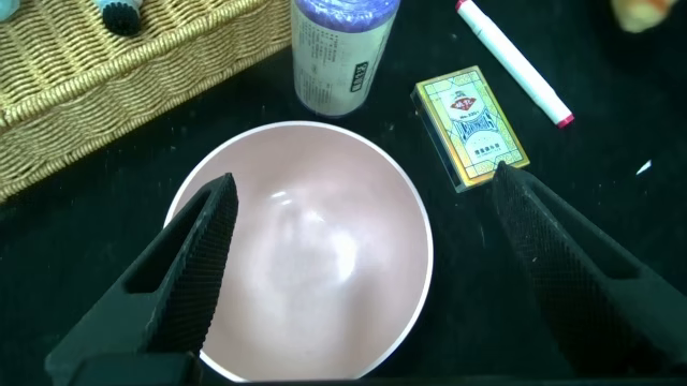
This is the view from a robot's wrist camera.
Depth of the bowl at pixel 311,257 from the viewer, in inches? ~10.0in
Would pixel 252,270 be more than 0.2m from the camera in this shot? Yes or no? yes
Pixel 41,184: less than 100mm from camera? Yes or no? no
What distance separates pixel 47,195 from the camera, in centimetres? ~25.4cm
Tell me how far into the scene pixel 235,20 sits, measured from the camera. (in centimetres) ~24.4cm
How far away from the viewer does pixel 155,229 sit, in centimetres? ~25.4cm
